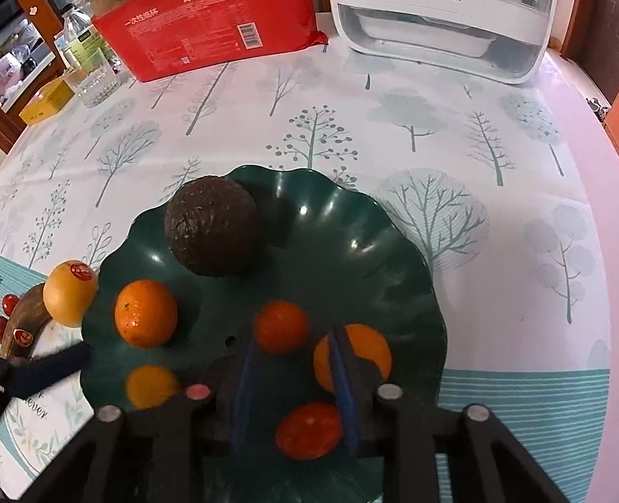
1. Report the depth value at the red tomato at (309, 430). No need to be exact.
About 13 cm.
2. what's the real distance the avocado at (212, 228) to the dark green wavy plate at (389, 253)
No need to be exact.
The distance is about 10 cm.
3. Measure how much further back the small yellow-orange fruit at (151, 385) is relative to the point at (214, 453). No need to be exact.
Roughly 8 cm.
